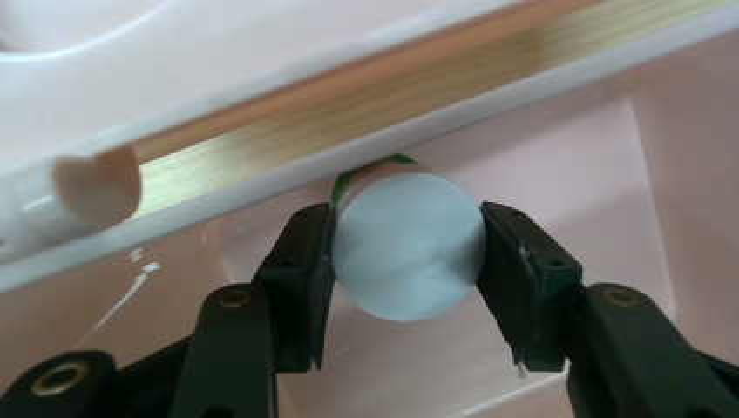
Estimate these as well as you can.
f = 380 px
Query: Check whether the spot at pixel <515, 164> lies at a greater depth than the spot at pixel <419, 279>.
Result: Yep
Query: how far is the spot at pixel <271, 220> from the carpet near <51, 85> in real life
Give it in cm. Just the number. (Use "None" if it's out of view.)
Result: None
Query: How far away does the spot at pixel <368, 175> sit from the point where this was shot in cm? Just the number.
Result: 9.6
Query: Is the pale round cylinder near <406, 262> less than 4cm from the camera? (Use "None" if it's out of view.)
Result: Nope
